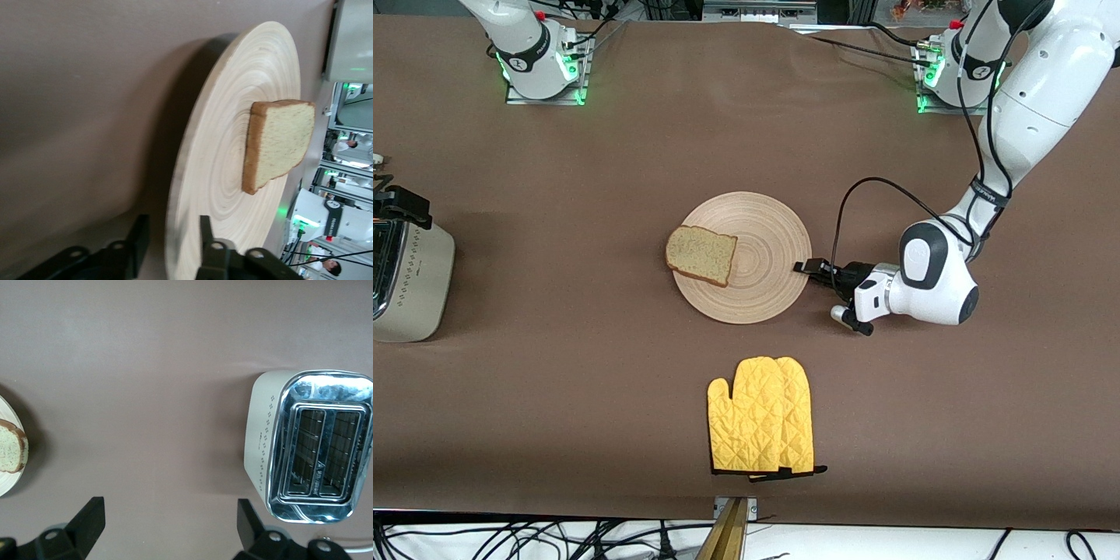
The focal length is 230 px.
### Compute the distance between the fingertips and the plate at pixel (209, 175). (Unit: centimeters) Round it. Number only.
6

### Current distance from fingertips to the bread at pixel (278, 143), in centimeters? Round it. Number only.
17

